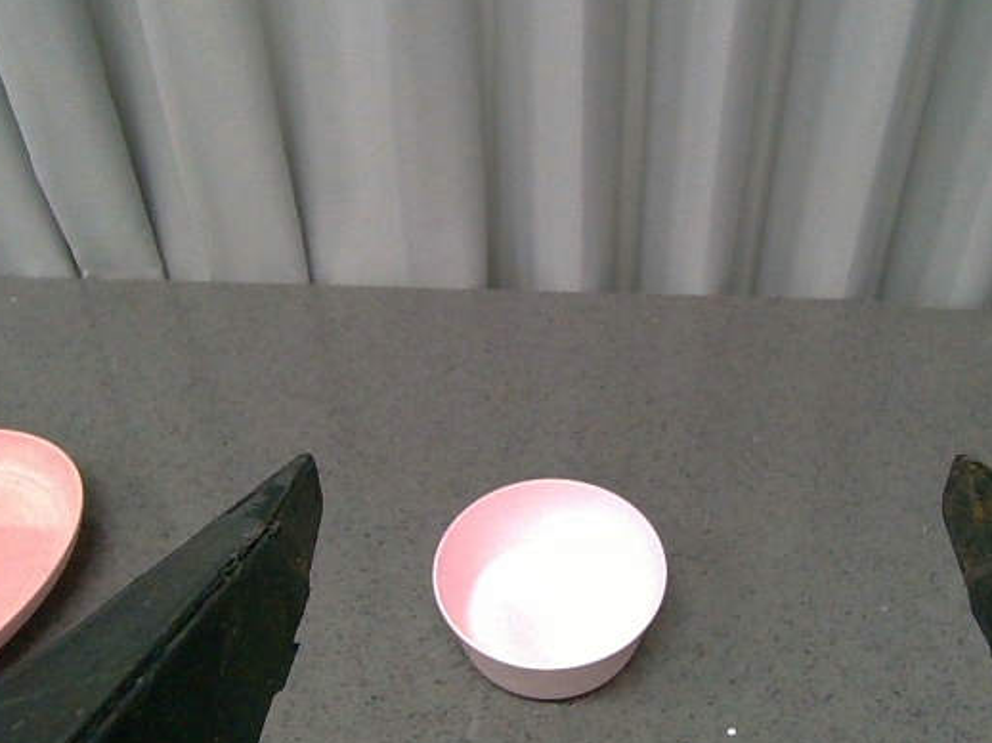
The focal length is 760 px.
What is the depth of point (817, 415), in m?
0.58
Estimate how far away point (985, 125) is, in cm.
66.3
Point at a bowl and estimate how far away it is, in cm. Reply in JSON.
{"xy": [551, 585], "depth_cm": 43.9}
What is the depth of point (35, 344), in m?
0.66
